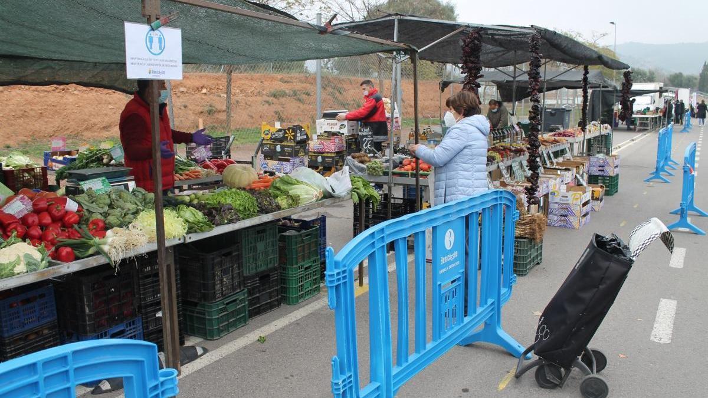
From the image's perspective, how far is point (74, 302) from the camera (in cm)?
426

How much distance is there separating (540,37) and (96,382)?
24.5ft

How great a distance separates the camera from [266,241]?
5660 millimetres

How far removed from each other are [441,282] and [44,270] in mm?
2477

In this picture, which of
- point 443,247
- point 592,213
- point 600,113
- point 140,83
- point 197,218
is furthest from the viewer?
point 600,113

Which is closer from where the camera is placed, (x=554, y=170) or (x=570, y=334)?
(x=570, y=334)

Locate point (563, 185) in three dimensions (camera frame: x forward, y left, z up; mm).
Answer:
(10195, -3716, 241)

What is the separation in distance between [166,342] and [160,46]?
6.37 feet

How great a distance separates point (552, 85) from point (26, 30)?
62.5 feet

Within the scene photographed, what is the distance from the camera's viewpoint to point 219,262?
5070mm

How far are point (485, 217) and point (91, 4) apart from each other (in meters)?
3.54

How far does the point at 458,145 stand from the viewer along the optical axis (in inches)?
215

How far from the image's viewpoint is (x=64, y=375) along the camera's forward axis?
1.72 meters

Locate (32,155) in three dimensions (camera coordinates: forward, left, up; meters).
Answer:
(16.61, 9.31, 1.25)

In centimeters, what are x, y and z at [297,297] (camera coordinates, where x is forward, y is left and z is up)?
(601, 59, -103)

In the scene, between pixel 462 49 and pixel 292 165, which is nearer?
pixel 462 49

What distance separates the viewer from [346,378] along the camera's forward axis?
9.12ft

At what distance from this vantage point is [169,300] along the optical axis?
4.12m

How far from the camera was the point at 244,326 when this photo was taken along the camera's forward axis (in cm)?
543

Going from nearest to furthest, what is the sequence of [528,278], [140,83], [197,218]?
[197,218]
[140,83]
[528,278]

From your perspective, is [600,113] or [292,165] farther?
[600,113]

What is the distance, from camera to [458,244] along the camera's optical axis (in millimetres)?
3855

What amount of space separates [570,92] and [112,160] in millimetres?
44594
